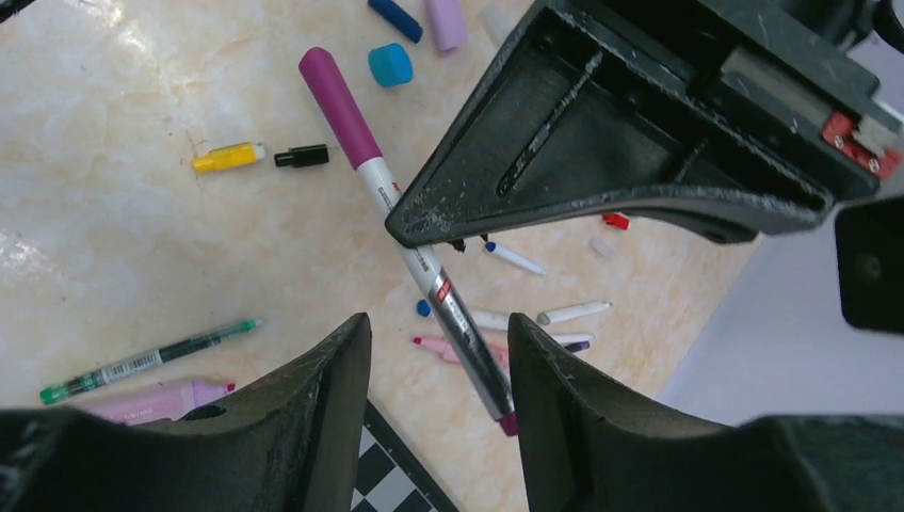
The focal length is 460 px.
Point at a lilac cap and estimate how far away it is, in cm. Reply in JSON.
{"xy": [318, 68], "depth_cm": 14.3}
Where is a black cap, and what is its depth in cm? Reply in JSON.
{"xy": [311, 155], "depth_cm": 30.1}
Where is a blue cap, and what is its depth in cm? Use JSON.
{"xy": [387, 58], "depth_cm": 29.6}
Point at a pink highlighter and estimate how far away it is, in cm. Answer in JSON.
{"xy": [167, 400], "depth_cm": 28.4}
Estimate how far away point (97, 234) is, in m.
0.26
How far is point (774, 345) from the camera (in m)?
0.64
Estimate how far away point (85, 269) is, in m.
0.26
